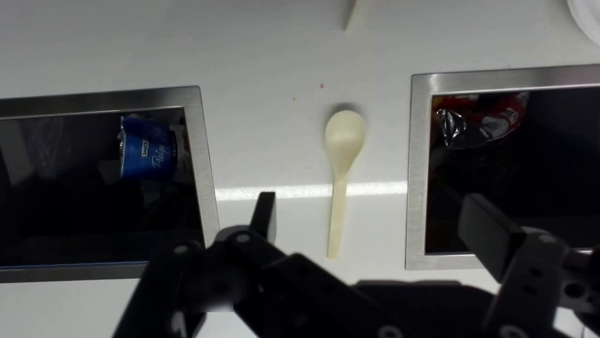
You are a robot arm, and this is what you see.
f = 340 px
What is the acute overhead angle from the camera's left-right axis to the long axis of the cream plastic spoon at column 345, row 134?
89°
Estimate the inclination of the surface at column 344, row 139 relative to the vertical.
81°
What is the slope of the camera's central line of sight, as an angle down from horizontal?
74°
